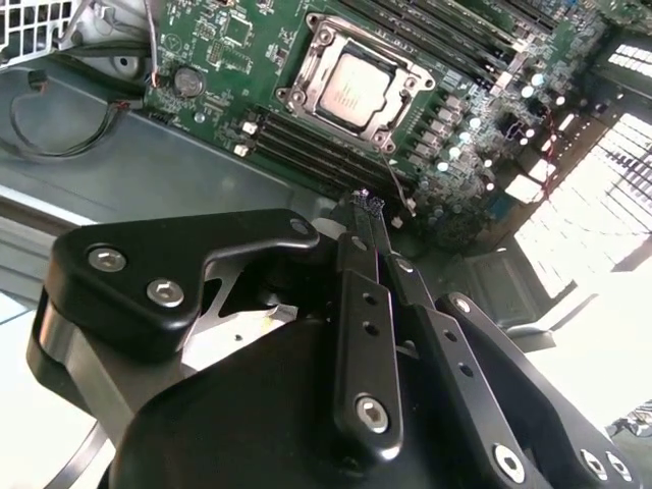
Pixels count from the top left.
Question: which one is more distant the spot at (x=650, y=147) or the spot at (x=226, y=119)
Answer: The spot at (x=226, y=119) lies farther out.

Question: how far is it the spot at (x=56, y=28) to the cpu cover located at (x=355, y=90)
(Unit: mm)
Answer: I get 213 mm.

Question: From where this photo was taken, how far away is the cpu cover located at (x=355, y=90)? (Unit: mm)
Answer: It's 293 mm away.

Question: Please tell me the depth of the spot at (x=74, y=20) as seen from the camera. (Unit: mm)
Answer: It's 291 mm away.

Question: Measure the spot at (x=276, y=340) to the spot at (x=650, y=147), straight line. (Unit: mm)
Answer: approx 264 mm

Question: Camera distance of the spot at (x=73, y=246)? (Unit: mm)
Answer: The spot at (x=73, y=246) sits about 74 mm away.

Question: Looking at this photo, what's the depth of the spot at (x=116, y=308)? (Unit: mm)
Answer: 68 mm.

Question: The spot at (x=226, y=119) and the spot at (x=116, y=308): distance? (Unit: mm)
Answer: 276 mm

